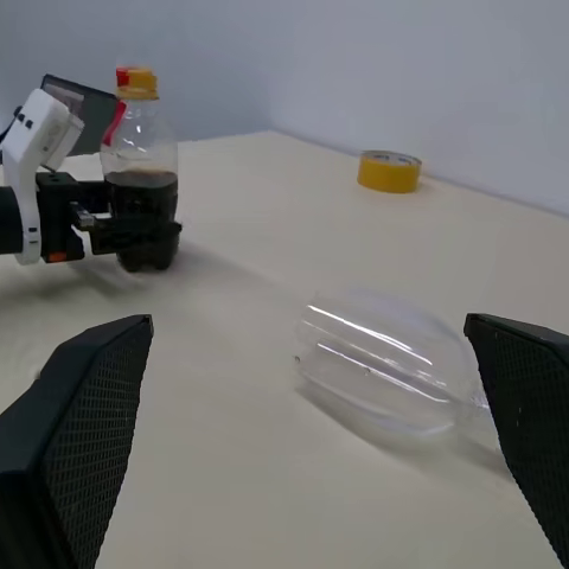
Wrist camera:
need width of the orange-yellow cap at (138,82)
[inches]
About 1.2 inches, judging by the image.
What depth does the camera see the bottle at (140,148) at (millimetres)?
Its depth is about 361 millimetres.
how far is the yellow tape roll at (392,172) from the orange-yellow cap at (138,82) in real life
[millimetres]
385 millimetres
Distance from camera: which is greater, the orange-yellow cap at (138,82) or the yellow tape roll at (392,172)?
I think the yellow tape roll.
